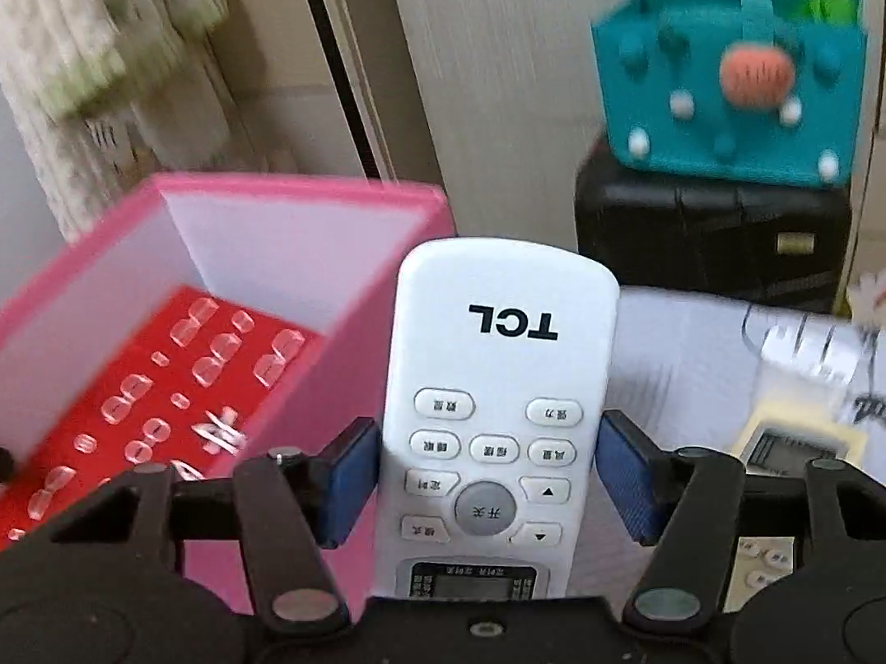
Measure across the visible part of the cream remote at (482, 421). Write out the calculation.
Real size: about 4.4 cm
Edge pixels: (385, 411), (596, 434)
Size in pixels = sqrt((596 - 385)^2 + (434 - 411)^2) = 212 px
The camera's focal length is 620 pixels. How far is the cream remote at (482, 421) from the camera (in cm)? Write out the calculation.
Depth = focal length * real size / size in pixels = 620 * 4.4 / 212 = 12.9 cm
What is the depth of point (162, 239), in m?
0.333
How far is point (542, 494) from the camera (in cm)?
12.3
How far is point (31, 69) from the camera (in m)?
0.570
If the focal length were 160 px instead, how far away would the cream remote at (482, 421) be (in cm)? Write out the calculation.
Depth = focal length * real size / size in pixels = 160 * 4.4 / 212 = 3.3 cm
